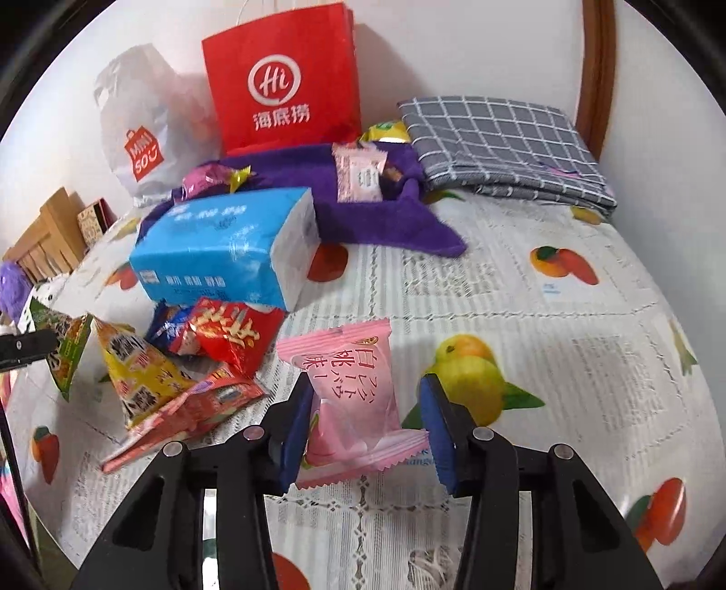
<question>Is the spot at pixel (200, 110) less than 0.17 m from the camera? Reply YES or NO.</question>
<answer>NO</answer>
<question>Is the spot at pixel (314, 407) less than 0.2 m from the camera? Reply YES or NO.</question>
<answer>YES</answer>
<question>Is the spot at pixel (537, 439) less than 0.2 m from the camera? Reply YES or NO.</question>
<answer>YES</answer>
